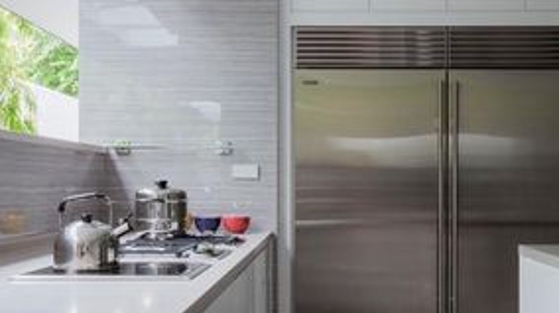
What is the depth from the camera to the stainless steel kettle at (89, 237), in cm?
203.9
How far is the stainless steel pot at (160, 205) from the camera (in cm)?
355.1
